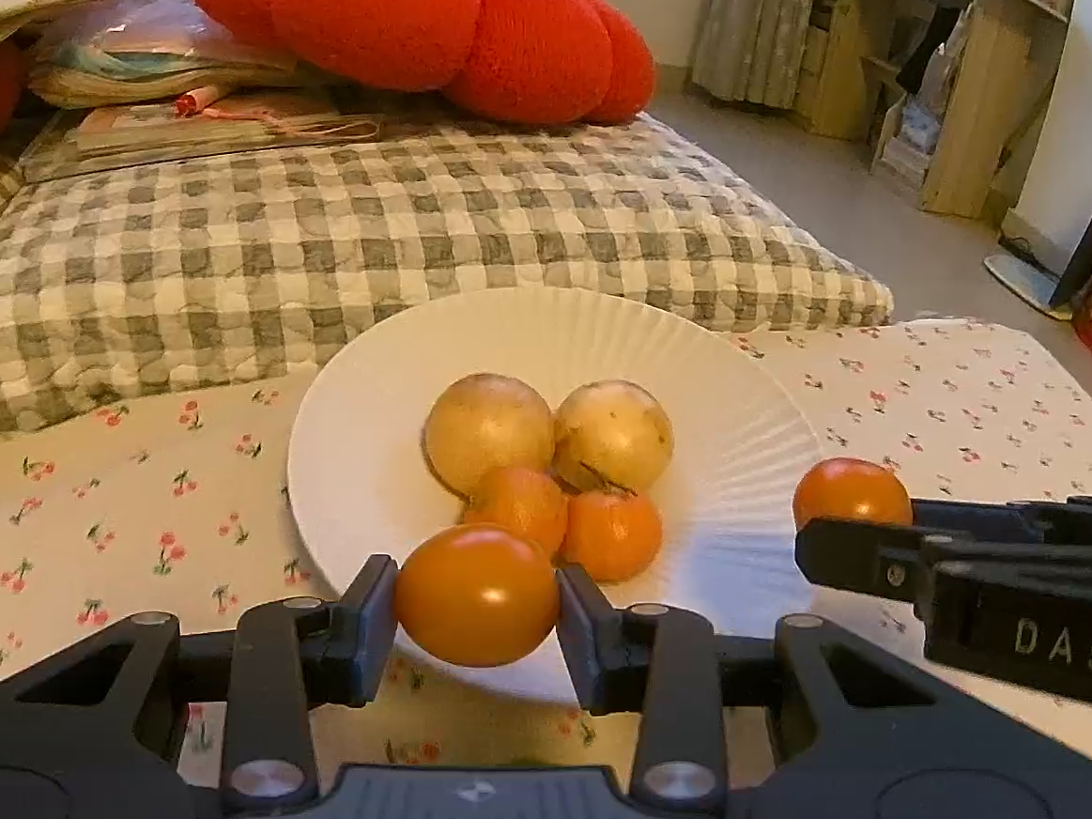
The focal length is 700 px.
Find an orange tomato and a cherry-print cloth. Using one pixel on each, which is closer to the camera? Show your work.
Orange tomato: pixel (477, 595), depth ≈ 13.0 cm
Cherry-print cloth: pixel (28, 541), depth ≈ 25.7 cm
Depths: 13.0 < 25.7
Answer: orange tomato
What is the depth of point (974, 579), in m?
0.099
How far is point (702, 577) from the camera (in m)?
0.246
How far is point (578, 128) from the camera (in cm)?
48.3
